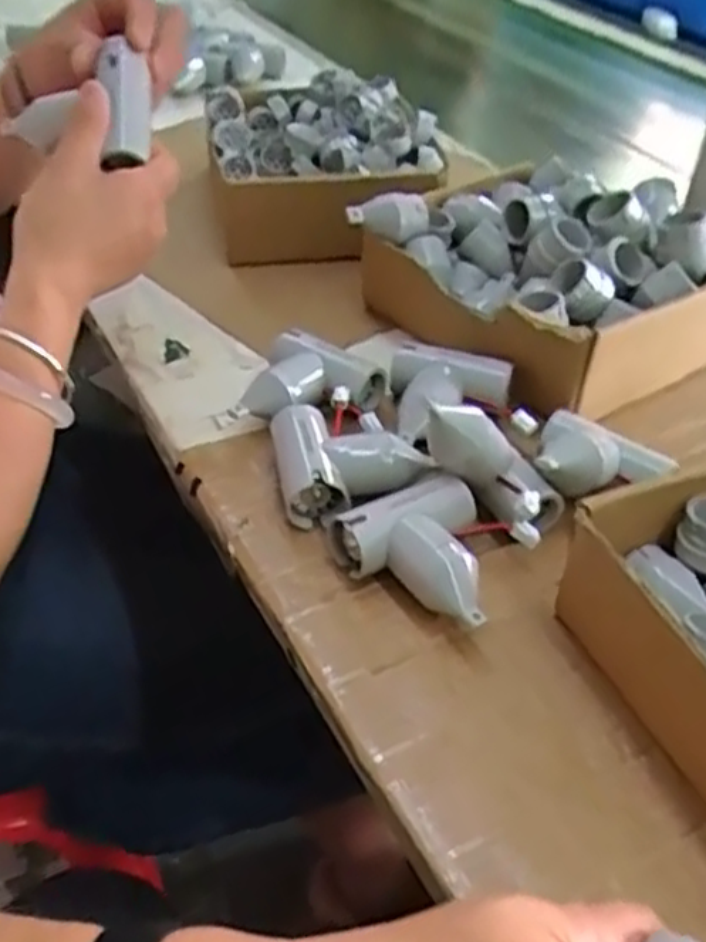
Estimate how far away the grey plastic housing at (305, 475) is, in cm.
52.9
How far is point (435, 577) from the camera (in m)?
0.450
